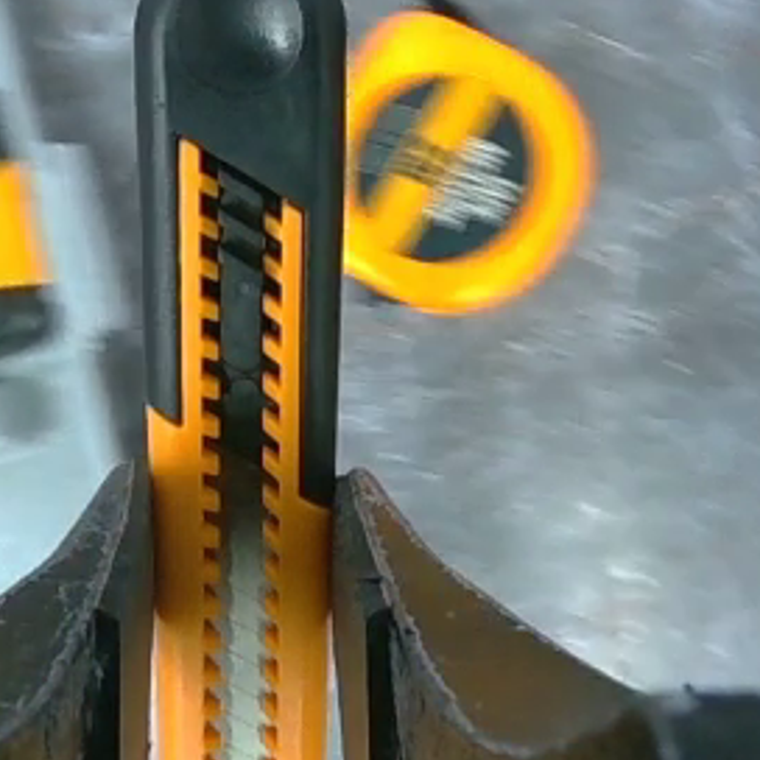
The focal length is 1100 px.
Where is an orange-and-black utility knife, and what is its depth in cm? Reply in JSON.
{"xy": [238, 20], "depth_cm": 12.5}
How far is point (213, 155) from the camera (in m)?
0.13
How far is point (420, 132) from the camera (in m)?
0.23
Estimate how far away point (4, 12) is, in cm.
25.2
